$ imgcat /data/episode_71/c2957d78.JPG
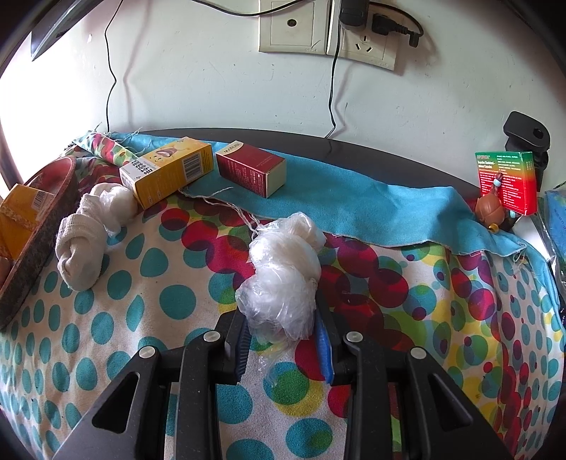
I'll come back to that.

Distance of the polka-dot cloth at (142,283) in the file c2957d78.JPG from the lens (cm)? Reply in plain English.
The camera is 12.7 cm from the polka-dot cloth at (142,283) in the file c2957d78.JPG.
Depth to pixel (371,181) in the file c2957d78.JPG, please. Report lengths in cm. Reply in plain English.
20.1 cm or so.
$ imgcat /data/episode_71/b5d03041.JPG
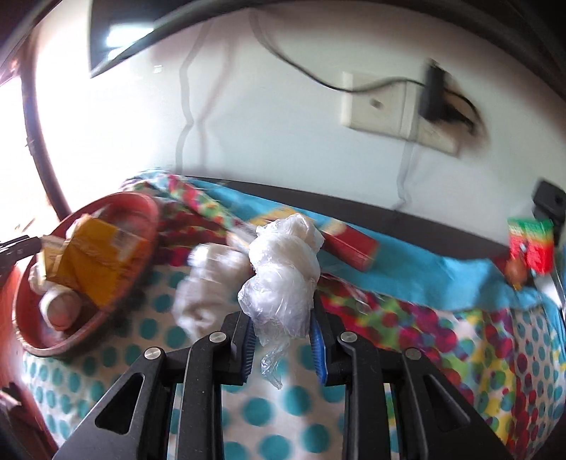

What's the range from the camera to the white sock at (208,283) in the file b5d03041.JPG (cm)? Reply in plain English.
17.0 cm, roughly.
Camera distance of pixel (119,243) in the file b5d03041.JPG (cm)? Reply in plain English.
Roughly 22.0 cm.
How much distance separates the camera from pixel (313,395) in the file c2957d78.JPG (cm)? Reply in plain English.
I'd say 9.2 cm.
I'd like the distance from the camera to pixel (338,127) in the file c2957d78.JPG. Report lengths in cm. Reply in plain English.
26.3 cm or so.
